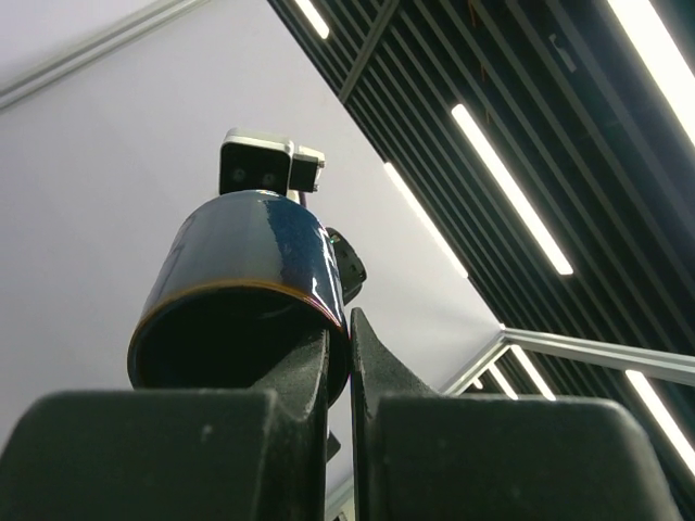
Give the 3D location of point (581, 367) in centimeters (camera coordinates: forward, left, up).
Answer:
(283.1, -156.1, -70.1)

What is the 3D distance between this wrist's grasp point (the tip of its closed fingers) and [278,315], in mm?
27

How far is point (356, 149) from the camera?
95.6 cm

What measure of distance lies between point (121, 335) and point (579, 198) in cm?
195.5

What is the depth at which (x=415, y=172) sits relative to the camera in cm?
302.8

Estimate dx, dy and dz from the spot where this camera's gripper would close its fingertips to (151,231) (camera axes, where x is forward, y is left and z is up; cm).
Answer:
(69.2, 38.8, 8.0)

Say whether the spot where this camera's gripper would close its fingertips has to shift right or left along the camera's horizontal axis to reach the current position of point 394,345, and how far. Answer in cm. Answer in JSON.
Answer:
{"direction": "right", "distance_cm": 10.6}

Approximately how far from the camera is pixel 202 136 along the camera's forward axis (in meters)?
0.877

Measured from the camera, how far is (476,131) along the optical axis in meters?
2.315

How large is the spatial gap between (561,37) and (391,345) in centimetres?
148.4

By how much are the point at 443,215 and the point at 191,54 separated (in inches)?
93.81

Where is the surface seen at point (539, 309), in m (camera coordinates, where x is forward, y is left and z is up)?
(2.702, -1.214, -0.299)

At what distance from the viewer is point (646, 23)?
136.7 cm

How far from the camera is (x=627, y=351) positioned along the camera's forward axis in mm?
672

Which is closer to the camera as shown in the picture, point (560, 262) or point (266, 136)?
point (266, 136)

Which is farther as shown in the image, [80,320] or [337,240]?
[80,320]

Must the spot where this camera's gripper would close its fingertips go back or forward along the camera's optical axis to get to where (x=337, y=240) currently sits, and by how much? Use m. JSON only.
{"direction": "forward", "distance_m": 0.189}

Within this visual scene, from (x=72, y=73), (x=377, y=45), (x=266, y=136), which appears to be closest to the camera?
(x=266, y=136)

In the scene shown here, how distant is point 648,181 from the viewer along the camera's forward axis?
165.6 centimetres

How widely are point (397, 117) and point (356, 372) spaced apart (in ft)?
9.814

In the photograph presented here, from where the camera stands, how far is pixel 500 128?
213.4 cm

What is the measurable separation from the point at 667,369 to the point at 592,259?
1696 millimetres

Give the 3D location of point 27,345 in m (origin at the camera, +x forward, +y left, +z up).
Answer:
(0.775, 0.591, -0.153)

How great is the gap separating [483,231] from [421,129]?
0.769 metres

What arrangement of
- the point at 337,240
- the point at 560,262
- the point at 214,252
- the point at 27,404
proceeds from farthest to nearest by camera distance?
1. the point at 560,262
2. the point at 27,404
3. the point at 337,240
4. the point at 214,252

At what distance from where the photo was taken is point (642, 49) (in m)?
1.412

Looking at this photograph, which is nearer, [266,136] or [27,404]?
[266,136]
